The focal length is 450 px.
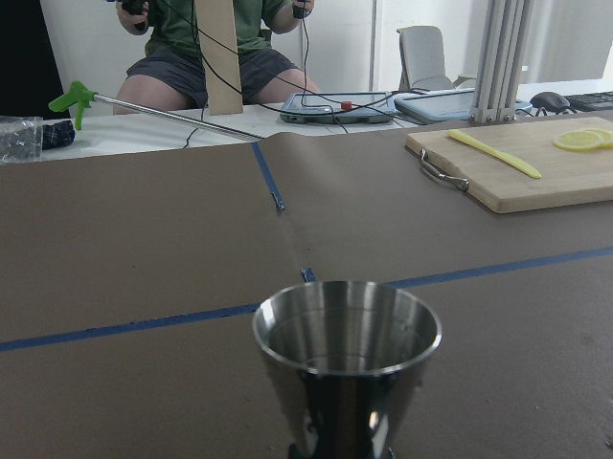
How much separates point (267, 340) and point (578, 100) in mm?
1371

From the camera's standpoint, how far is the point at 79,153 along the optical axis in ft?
3.188

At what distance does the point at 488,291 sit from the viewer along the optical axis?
13.61 inches

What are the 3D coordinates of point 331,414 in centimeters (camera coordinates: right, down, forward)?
(0.9, 6.4, 15.6)

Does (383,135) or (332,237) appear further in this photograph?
(383,135)

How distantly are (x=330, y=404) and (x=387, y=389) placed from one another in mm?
20

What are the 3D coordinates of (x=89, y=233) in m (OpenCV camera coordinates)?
(-0.216, 0.002, 0.441)

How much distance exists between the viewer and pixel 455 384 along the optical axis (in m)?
0.266

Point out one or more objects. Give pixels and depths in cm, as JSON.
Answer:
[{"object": "steel jigger", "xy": [346, 336], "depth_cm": 19.9}]

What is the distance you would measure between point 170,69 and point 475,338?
4.488ft

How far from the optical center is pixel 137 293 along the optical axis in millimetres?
354

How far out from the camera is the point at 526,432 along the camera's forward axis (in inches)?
9.31

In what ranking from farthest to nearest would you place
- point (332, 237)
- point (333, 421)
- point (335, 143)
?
point (335, 143) → point (332, 237) → point (333, 421)

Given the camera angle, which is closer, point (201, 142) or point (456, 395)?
point (456, 395)

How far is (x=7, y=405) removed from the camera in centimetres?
26.0

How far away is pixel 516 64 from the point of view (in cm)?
69.0

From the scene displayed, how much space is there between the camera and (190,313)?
1.086 ft

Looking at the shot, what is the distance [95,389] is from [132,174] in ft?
1.200
